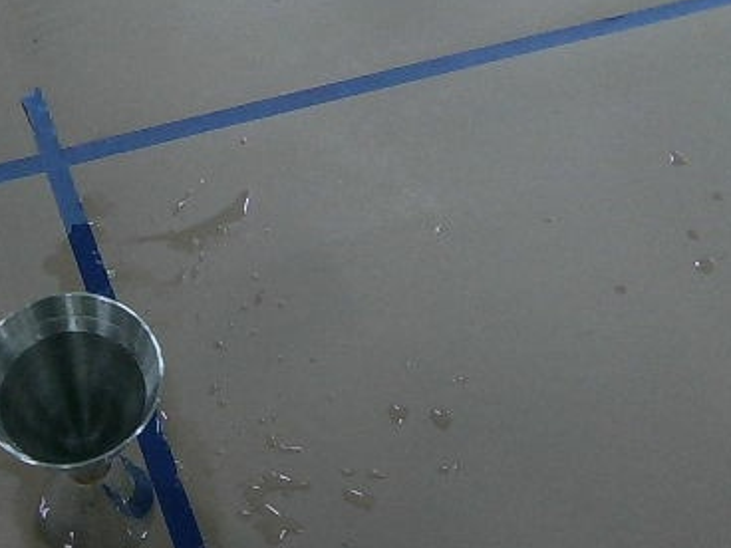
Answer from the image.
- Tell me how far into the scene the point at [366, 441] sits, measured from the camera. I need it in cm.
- 35.8 cm.
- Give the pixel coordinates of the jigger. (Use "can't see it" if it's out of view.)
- [72, 411]
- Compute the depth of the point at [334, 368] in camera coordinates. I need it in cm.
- 37.1 cm.
